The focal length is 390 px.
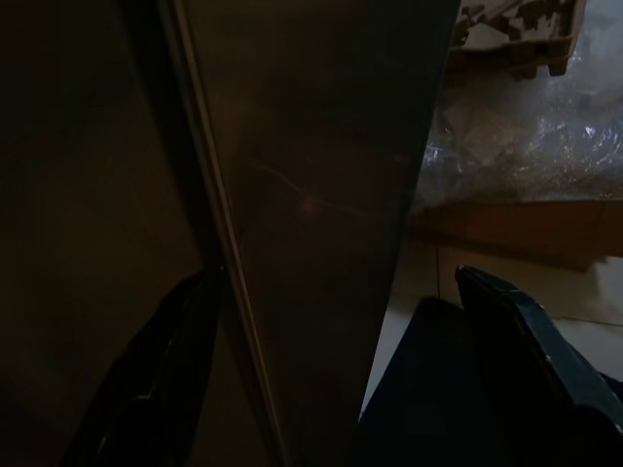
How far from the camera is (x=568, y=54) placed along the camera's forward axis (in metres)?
0.642

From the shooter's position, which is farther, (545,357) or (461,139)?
(461,139)

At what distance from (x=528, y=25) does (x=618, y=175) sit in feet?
1.084

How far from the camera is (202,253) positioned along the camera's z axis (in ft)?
0.392

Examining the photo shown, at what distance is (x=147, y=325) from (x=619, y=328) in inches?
44.55

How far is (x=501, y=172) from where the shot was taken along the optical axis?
0.736 metres

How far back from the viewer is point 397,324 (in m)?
0.904

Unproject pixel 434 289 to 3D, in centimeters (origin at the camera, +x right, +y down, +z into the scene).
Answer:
(30.4, 13.3, 95.9)

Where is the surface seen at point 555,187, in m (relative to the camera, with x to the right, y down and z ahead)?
(0.471, -0.094, 0.744)

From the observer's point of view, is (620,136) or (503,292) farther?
(620,136)

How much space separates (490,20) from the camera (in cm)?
73.2

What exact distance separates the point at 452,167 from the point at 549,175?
0.605ft

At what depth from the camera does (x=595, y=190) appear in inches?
29.33

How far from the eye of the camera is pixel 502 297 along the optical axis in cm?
8.4

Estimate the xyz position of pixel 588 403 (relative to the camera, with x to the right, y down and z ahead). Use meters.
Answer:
(0.045, 0.027, 0.062)

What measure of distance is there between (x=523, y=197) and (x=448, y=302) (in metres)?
0.305

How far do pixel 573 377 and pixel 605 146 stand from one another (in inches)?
33.75

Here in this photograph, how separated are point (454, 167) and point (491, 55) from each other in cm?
20.6

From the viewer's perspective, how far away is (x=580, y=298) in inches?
37.31

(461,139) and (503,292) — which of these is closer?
(503,292)

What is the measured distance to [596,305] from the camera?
36.90 inches
